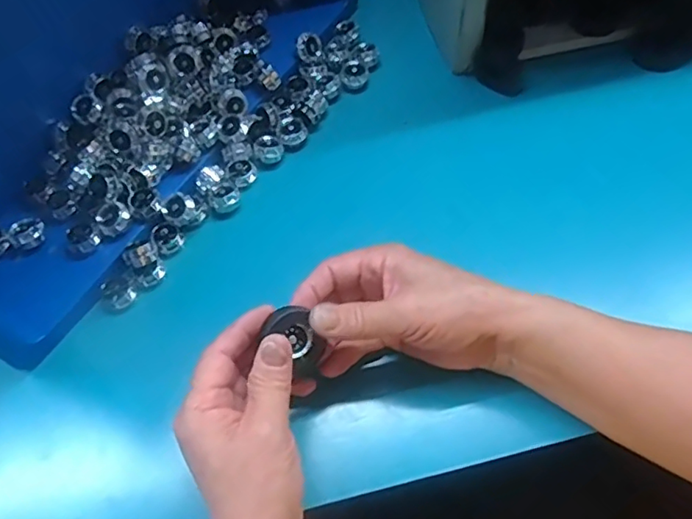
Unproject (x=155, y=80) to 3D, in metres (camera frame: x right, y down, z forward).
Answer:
(-0.157, -0.148, 0.469)

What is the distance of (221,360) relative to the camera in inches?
12.61

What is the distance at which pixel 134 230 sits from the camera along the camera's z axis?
423 millimetres

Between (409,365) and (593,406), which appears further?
(409,365)

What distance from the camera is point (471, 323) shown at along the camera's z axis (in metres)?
0.32

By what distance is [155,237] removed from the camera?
1.406 feet

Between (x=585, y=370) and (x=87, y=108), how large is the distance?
402mm

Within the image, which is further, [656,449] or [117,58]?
[117,58]

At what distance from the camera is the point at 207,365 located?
320 mm

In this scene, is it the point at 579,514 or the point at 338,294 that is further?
the point at 579,514

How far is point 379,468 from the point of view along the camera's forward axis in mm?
357

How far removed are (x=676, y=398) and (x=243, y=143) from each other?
13.56 inches

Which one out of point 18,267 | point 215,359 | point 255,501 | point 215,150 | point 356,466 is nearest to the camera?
point 255,501

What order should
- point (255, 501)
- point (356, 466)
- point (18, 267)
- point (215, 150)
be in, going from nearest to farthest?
point (255, 501) → point (356, 466) → point (18, 267) → point (215, 150)

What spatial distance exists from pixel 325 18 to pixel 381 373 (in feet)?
1.19

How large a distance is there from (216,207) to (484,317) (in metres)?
0.23

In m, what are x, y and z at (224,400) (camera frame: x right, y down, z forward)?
(-0.067, 0.077, 0.314)

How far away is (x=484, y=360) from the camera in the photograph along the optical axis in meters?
0.35

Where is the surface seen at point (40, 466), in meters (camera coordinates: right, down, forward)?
(-0.639, 0.434, 1.179)

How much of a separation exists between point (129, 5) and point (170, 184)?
0.525ft

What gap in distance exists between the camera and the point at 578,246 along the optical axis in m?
0.78

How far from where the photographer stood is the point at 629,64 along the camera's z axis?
53.2 centimetres

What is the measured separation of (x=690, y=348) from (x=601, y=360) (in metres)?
0.05
